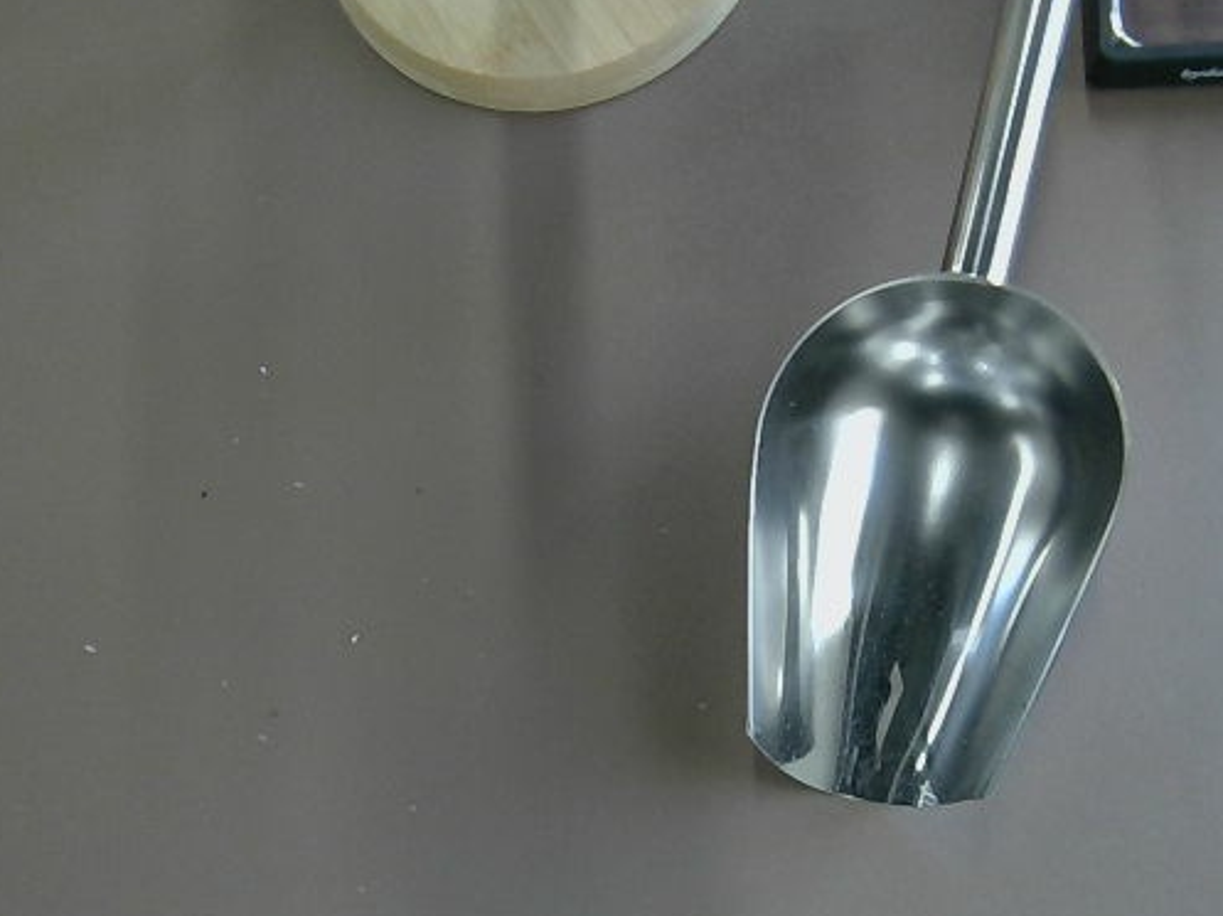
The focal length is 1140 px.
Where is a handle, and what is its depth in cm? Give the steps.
Position in the image: (1027, 48)
Endpoints: (980, 112), (1042, 127)
Apparent span = √((1042 − 980)² + (127 − 112)²) = 64 px
Physical span ≈ 1.7 cm
Depth = focal length × physical span ÷ apparent span = 1140 × 1.7 ÷ 64 = 30.3 cm
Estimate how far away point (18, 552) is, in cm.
36.5
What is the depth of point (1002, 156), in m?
0.299
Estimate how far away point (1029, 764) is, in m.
0.332
